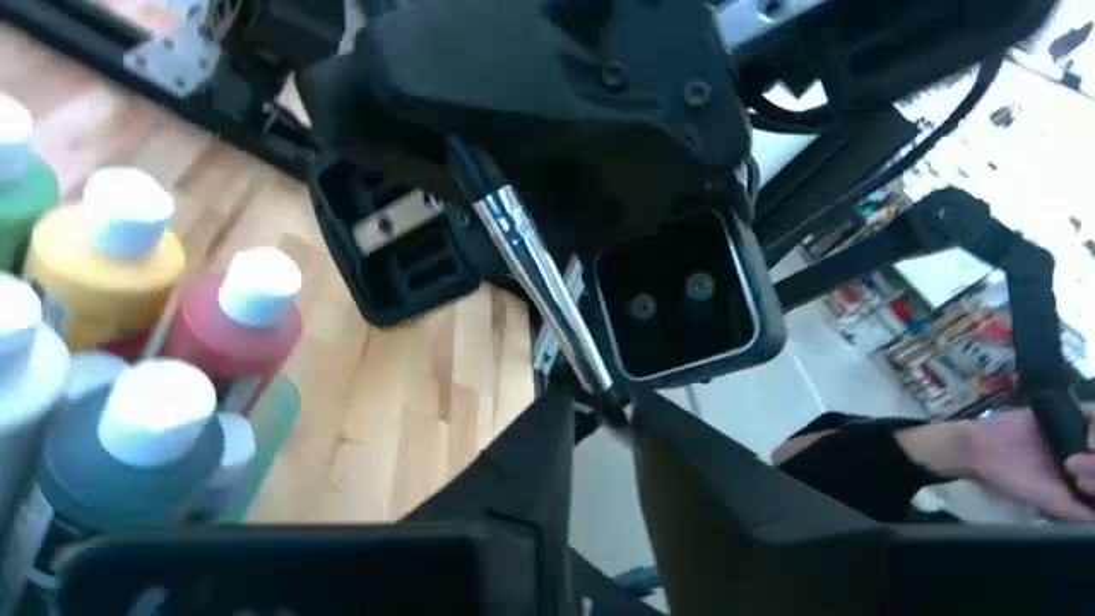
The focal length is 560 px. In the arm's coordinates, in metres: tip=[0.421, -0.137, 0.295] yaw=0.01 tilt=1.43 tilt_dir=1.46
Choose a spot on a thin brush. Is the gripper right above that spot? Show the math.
Thin brush: pixel (536, 281)
Spot straight below the gripper: below the image
Gap right in the image ≈ -0.026 m
Gap up in the image ≈ 0.010 m
Image right, in the arm's axes = (cos(yaw), sin(yaw)) = (cos(0.01), sin(0.01)) = (1.000, 0.010)
Image up, in the arm's axes = (-sin(yaw), cos(yaw)) = (-0.010, 1.000)
Move = gap right × image right + gap up × image up = -0.026 × (1.000, 0.010) + 0.010 × (-0.010, 1.000) = (-0.026, 0.010) m
New position = tip + move = (0.421, -0.137) + (-0.026, 0.010) = (0.395, -0.127) m
Distance to move = √((-0.026)² + 0.010²) = 0.028 m
Lined up (within 0.02 m)? 0.028 ≥ 0.02, so no
